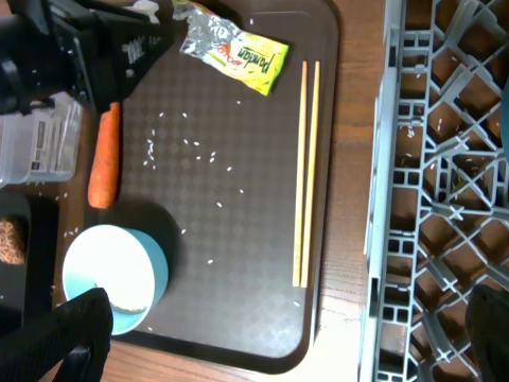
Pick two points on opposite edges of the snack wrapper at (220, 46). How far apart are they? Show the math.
Physical span ≈ 5.3 cm
Opposite edges: (212, 66), (232, 23)
Span in pixels = √((232 - 212)² + (66 - 23)²) = 47 px
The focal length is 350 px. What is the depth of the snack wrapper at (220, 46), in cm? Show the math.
Distance from the camera = focal length × physical span / span in pixels = 350 × 5.3 / 47 = 39.5 cm
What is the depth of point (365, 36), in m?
0.357
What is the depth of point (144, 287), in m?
0.405
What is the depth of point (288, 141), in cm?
37.3
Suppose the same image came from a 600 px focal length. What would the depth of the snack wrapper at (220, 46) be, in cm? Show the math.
Distance from the camera = focal length × physical span / span in pixels = 600 × 5.3 / 47 = 67.7 cm
